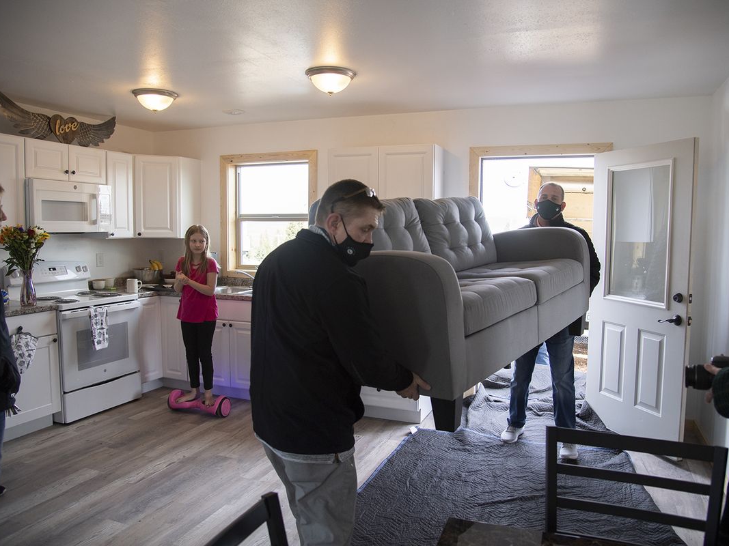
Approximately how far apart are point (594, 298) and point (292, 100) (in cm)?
281

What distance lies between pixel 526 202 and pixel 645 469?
3012 mm

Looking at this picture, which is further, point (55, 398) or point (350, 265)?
point (55, 398)

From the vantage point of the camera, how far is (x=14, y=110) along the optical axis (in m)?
4.16

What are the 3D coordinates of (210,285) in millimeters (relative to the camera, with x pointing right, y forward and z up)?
(-1156, 4192, -95)

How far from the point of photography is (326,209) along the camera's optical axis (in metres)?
1.62

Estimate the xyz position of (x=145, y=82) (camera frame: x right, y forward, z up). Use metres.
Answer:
(-1.51, 3.87, 1.32)

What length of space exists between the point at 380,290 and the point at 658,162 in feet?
9.13

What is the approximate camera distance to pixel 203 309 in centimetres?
422

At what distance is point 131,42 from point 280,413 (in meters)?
2.42

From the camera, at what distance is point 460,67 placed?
3.41m

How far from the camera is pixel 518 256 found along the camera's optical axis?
3.14m

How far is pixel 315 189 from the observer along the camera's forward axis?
5.18 meters

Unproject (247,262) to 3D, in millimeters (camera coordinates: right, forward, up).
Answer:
(-1183, 5662, 108)

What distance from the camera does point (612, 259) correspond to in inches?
160

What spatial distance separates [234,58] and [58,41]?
923mm

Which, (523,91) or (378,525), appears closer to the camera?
(378,525)

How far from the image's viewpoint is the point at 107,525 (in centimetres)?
277

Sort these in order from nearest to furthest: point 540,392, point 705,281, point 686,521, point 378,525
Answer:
1. point 686,521
2. point 378,525
3. point 705,281
4. point 540,392

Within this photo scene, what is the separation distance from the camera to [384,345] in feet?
5.56

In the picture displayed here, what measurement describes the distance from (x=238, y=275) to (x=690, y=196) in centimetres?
392

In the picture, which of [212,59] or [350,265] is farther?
[212,59]

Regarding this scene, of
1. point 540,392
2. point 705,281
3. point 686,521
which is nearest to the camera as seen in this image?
point 686,521
